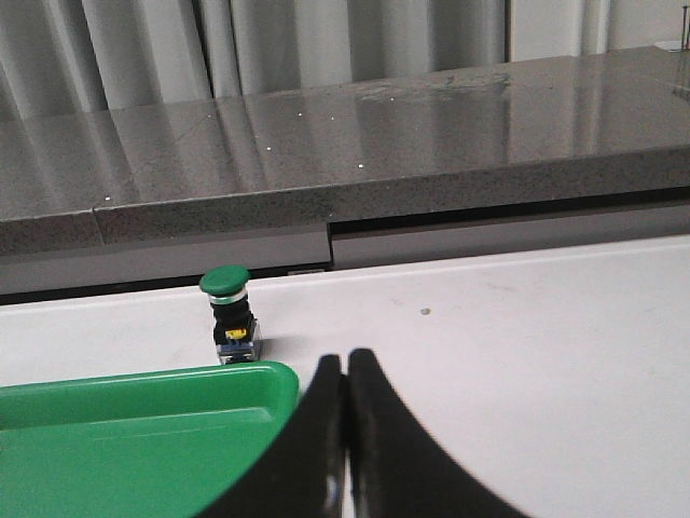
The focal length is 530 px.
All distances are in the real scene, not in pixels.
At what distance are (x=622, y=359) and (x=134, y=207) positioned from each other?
0.445m

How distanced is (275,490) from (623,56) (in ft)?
3.646

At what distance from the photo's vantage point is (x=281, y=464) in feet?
0.239

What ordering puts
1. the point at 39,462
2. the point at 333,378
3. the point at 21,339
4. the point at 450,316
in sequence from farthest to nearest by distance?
the point at 21,339
the point at 450,316
the point at 39,462
the point at 333,378

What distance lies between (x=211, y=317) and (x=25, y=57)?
0.852 m

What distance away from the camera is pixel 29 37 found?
103.6 cm

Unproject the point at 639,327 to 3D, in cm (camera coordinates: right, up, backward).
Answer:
(23.5, -6.4, -42.2)

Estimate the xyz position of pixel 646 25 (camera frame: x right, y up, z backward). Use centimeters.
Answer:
(59.1, 42.8, -103.7)

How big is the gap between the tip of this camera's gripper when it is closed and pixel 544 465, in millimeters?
251

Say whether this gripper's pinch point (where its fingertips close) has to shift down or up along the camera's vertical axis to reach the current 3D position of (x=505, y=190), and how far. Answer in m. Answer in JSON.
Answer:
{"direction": "up", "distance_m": 0.086}

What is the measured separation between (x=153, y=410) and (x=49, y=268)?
26.9 cm

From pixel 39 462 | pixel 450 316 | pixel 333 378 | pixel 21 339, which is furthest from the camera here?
pixel 21 339

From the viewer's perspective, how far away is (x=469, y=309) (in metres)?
0.470

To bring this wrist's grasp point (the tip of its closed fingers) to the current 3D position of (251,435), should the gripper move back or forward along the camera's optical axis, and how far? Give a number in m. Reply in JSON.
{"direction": "forward", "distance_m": 0.247}

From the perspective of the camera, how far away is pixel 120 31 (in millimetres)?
1023

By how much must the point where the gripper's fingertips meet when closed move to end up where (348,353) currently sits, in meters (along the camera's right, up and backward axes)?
(0.003, -0.054, -0.313)

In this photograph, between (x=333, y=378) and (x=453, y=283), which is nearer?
(x=333, y=378)

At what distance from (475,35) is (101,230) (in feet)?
2.707

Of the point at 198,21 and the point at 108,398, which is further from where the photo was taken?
the point at 198,21

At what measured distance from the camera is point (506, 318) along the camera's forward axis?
45.1cm

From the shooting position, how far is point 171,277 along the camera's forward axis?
0.575m

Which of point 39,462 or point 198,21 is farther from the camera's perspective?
point 198,21

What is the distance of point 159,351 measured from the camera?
0.466 meters

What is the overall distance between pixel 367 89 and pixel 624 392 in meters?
0.739

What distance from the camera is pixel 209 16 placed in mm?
988

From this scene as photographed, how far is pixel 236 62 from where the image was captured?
1030 millimetres

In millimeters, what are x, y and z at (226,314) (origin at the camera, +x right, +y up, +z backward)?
(-88, -52, -408)
